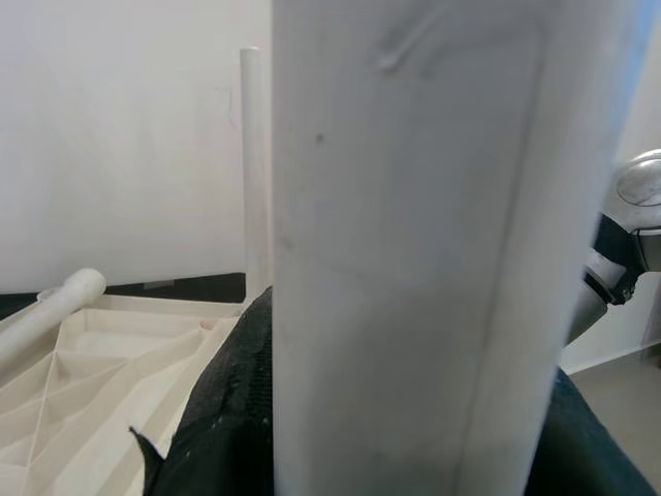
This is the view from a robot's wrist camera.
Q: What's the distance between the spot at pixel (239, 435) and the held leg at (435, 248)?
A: ~39 mm.
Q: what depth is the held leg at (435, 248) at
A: ~54 mm.
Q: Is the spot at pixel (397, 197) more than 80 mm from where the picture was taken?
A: No.
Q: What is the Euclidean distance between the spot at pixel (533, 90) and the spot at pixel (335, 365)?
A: ~43 mm.
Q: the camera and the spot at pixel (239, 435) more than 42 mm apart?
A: Yes.
